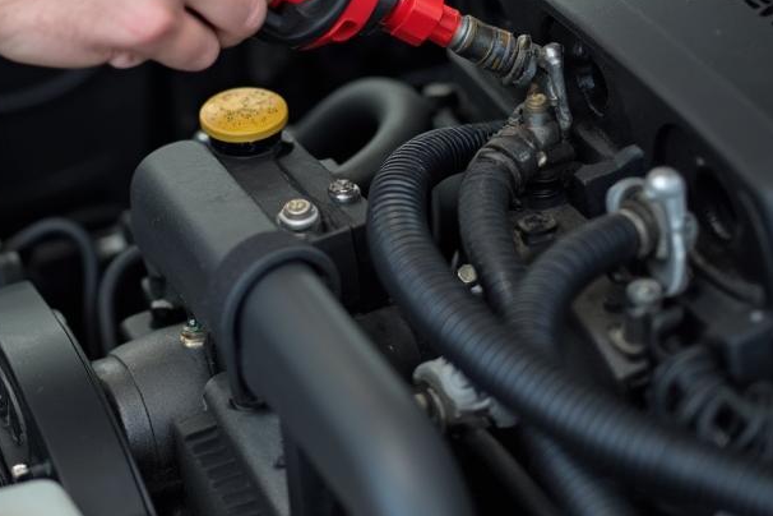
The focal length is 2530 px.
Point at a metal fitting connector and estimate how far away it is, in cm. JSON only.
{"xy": [660, 222], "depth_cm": 92.9}
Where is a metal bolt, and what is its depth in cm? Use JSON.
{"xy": [637, 316], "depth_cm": 92.5}
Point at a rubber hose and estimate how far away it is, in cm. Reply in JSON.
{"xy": [579, 400], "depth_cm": 86.7}
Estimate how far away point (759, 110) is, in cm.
93.4
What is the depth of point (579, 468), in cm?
88.9
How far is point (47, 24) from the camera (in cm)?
94.4
